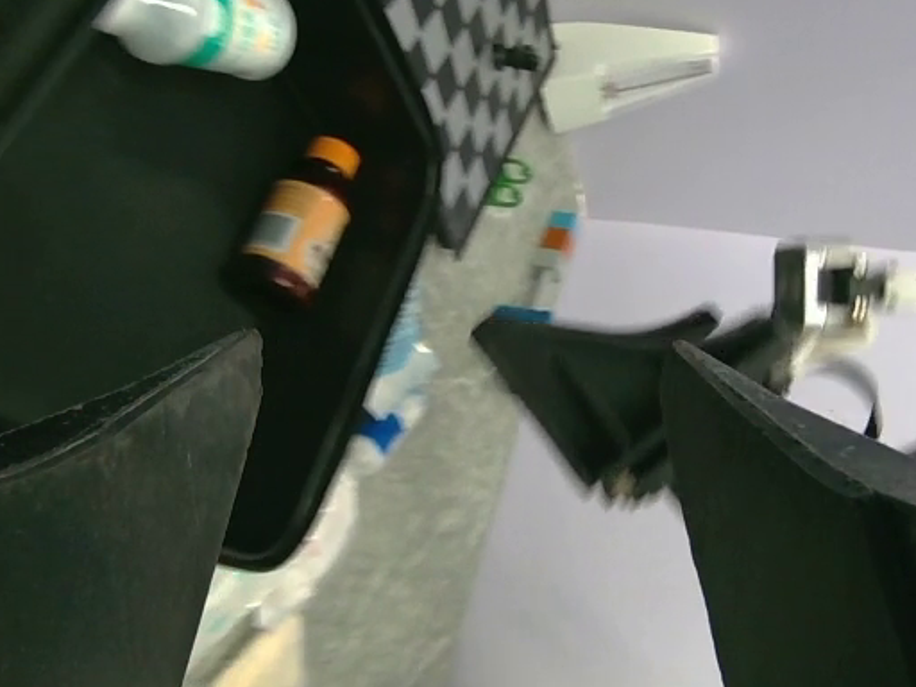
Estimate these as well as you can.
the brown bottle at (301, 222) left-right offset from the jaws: 96 millimetres to the left.
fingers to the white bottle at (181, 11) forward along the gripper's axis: 172 millimetres.
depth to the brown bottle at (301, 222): 374 millimetres.
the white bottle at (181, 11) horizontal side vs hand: Left.
